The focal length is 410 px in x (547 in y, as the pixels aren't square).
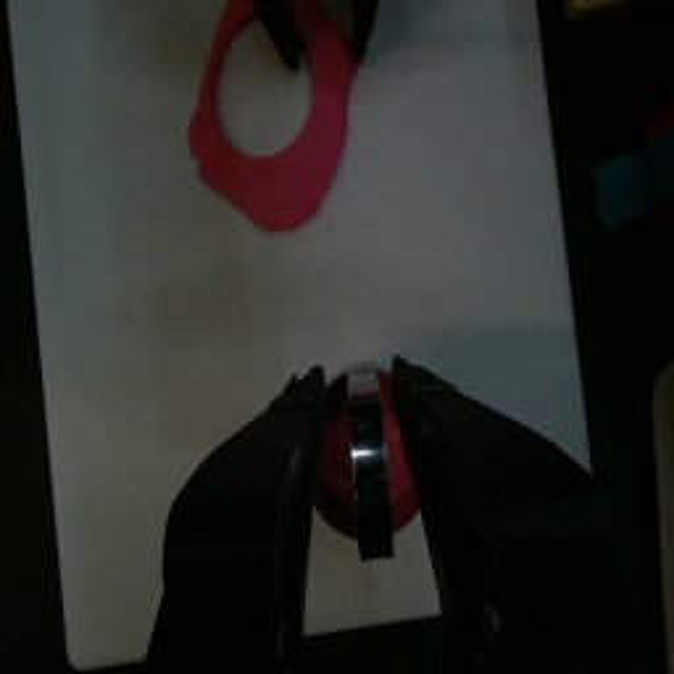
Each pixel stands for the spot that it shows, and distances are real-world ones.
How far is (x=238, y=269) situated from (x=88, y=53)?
0.101 meters

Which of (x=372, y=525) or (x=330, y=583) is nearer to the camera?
(x=372, y=525)

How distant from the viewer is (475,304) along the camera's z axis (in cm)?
18.0

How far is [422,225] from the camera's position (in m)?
0.181

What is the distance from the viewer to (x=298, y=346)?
18.3 centimetres

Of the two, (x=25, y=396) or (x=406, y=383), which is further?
(x=25, y=396)

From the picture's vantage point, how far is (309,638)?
7.23 inches

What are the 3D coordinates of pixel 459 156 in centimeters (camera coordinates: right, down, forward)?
(5.4, -5.9, 18.0)

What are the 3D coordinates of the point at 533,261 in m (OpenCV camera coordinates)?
(0.086, -0.025, 0.179)

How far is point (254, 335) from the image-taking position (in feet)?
0.603

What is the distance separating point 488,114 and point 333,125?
0.224 feet

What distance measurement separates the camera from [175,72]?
18.4 centimetres

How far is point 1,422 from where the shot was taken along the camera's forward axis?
7.41 inches

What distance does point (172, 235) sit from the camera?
0.606 ft

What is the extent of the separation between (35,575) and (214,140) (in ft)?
0.558

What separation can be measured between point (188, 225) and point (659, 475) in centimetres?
21.9

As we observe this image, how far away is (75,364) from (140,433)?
0.126ft

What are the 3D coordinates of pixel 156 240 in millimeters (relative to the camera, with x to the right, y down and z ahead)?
(-81, -33, 185)

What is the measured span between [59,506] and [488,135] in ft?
0.758

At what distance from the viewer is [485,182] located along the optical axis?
0.180 metres
